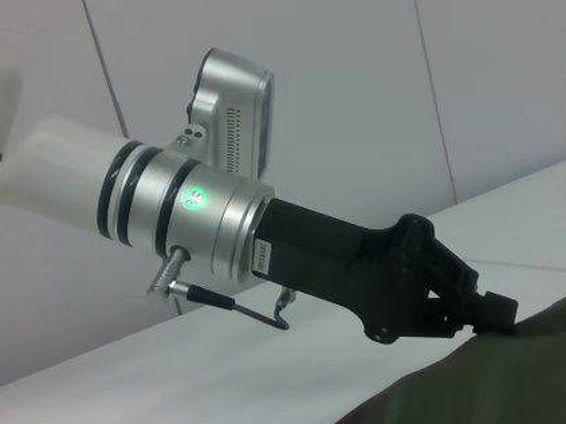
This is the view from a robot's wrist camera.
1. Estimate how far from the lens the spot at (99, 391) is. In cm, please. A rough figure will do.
approx. 67 centimetres
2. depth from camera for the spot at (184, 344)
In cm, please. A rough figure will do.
approx. 74 centimetres
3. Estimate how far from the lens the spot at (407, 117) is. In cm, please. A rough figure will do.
approx. 102 centimetres
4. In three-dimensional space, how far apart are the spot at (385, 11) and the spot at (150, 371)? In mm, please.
approx. 542 millimetres
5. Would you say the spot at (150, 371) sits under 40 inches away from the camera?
yes
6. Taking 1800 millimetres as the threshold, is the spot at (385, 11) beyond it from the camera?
no
